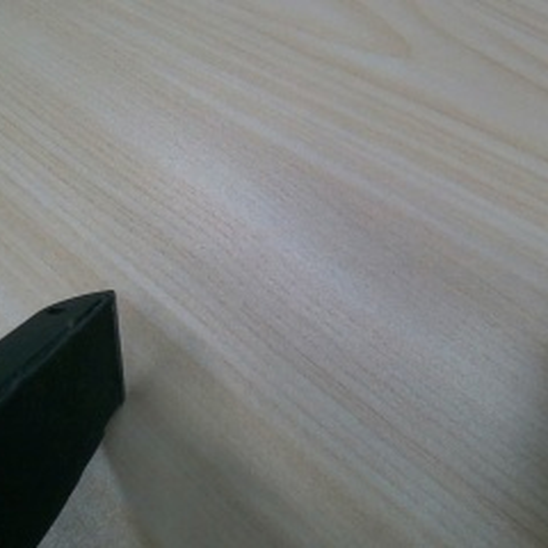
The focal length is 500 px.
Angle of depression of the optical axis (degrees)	63
